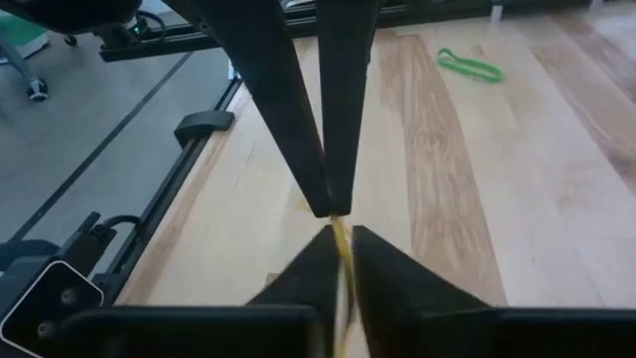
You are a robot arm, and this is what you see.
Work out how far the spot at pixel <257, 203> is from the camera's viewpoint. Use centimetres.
I'd estimate 25.8 cm.
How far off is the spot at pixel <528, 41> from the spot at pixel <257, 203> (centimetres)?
Looks like 34.2 cm.
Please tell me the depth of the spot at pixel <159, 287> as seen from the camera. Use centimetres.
It's roughly 21.7 cm from the lens.
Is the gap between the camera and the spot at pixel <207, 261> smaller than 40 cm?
yes
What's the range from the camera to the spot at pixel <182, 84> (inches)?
Close to 94.0 in.
